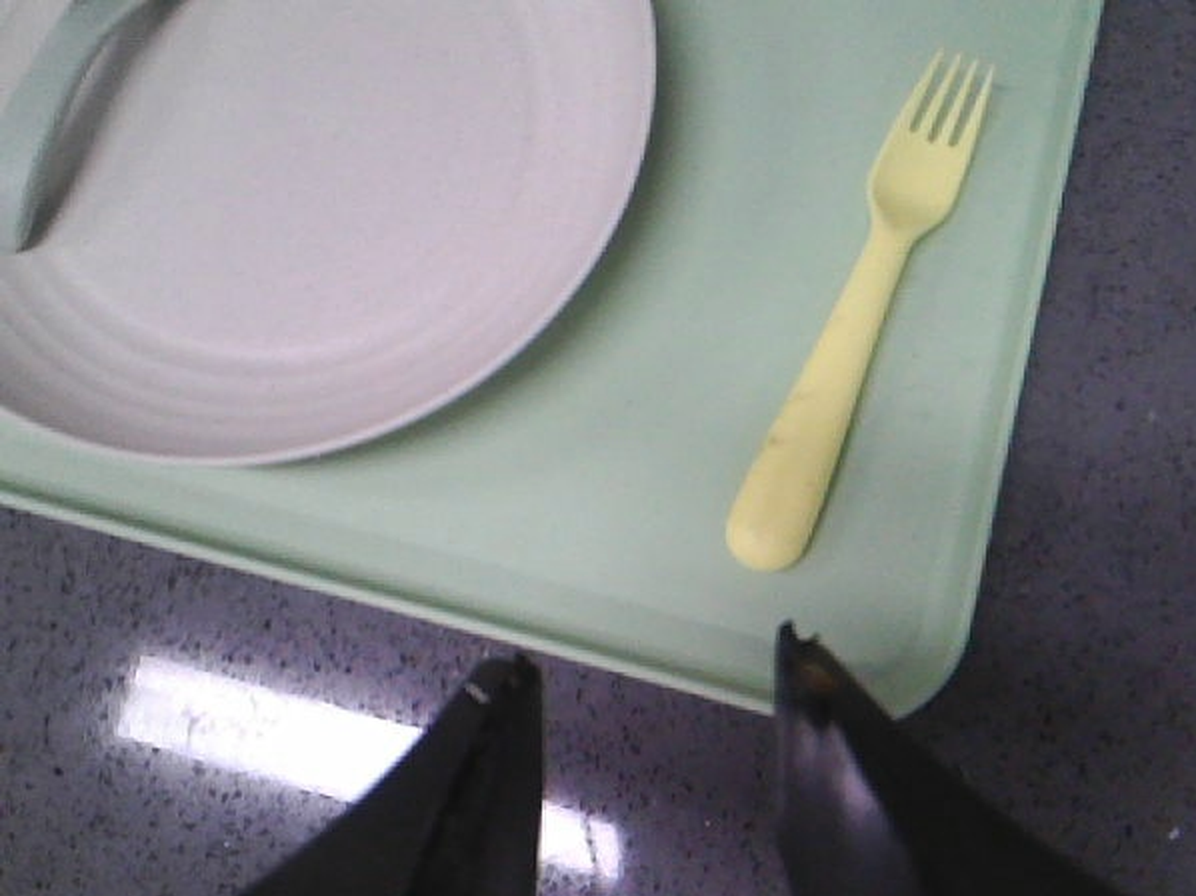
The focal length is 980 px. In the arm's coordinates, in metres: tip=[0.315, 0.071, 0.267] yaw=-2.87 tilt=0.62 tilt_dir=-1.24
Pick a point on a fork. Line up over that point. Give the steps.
Fork: pixel (917, 175)
Going straight down, the gripper lands at: (680, 722)
Gap right in the image ≈ 0.074 m
Gap up in the image ≈ 0.154 m
Image right, in the arm's axes = (cos(yaw), sin(yaw)) = (cos(-2.87), sin(-2.87)) = (-0.963, -0.268)
Image up, in the arm's axes = (-sin(yaw), cos(yaw)) = (0.268, -0.963)
Move = gap right * image right + gap up * image up = 0.074 * (-0.963, -0.268) + 0.154 * (0.268, -0.963) = (-0.030, -0.168) m
Goal = tip + move = (0.315, 0.071) + (-0.030, -0.168) = (0.285, -0.097) m
Distance to move = sqrt((-0.030)^2 + (-0.168)^2) = 0.171 m
Already lined up (within 0.02 m)? 0.171 >= 0.02, so no
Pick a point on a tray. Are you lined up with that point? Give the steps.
Tray: pixel (545, 515)
Going straight down, the gripper lands at: (680, 722)
Gap right in the image ≈ -0.036 m
Gap up in the image ≈ 0.056 m
Image right, in the arm's axes = (cos(yaw), sin(yaw)) = (cos(-2.87), sin(-2.87)) = (-0.963, -0.268)
Image up, in the arm's axes = (-sin(yaw), cos(yaw)) = (0.268, -0.963)
Move = gap right * image right + gap up * image up = -0.036 * (-0.963, -0.268) + 0.056 * (0.268, -0.963) = (0.050, -0.044) m
Goal = tip + move = (0.315, 0.071) + (0.050, -0.044) = (0.365, 0.027) m
Distance to move = sqrt(0.050^2 + (-0.044)^2) = 0.067 m
Lined up (within 0.02 m)? 0.067 >= 0.02, so no
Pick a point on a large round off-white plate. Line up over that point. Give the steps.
Large round off-white plate: pixel (331, 205)
Going straight down, the gripper lands at: (680, 722)
Gap right in the image ≈ -0.099 m
Gap up in the image ≈ 0.149 m
Image right, in the arm's axes = (cos(yaw), sin(yaw)) = (cos(-2.87), sin(-2.87)) = (-0.963, -0.268)
Image up, in the arm's axes = (-sin(yaw), cos(yaw)) = (0.268, -0.963)
Move = gap right * image right + gap up * image up = -0.099 * (-0.963, -0.268) + 0.149 * (0.268, -0.963) = (0.135, -0.117) m
Goal = tip + move = (0.315, 0.071) + (0.135, -0.117) = (0.450, -0.046) m
Distance to move = sqrt(0.135^2 + (-0.117)^2) = 0.179 m
Already lined up (within 0.02 m)? 0.179 >= 0.02, so no
